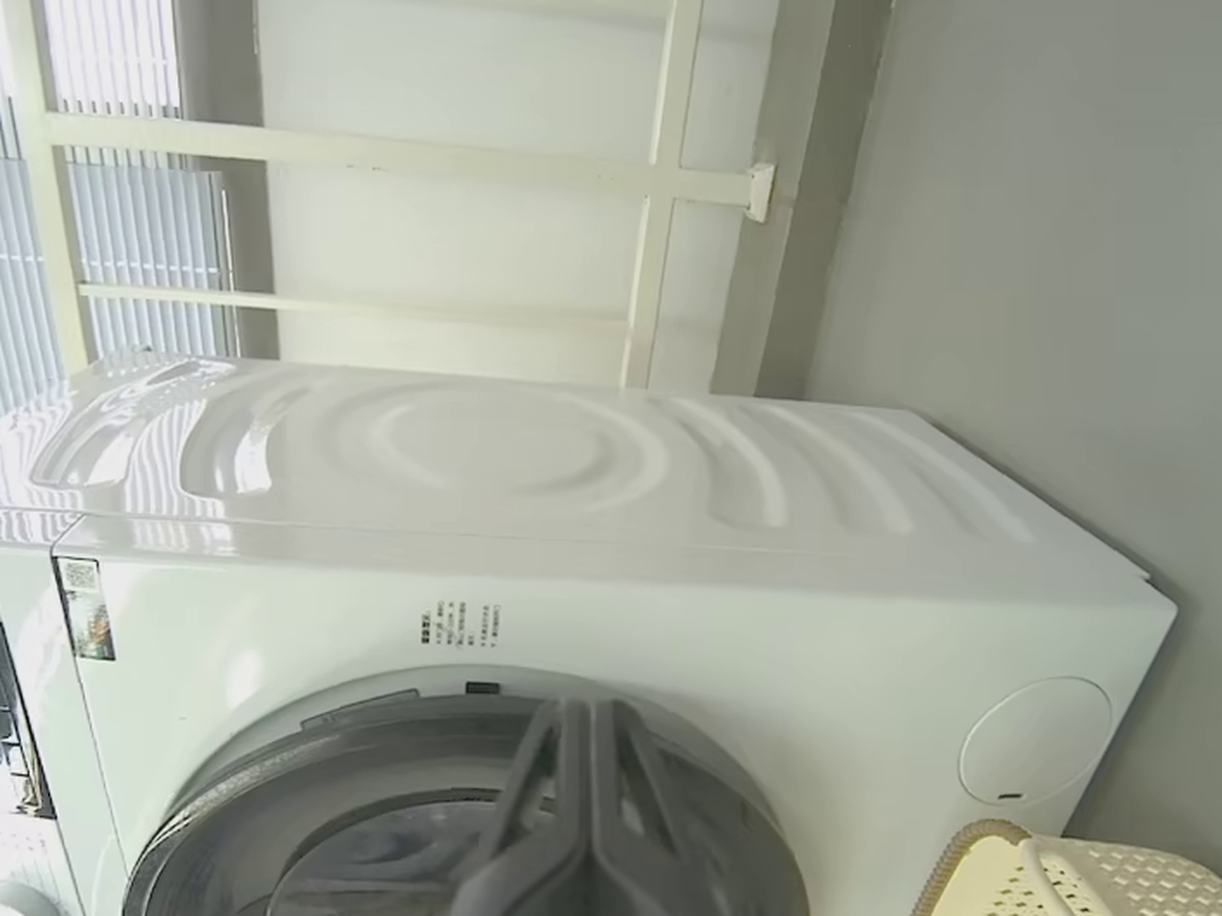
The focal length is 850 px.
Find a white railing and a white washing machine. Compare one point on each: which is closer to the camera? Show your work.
White railing: pixel (657, 182), depth ~ 113.0 cm
White washing machine: pixel (251, 583), depth ~ 47.1 cm
Depths: 47.1 < 113.0
Closer: white washing machine
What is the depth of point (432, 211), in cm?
117.3
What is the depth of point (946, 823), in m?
0.59
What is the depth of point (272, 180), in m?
1.15
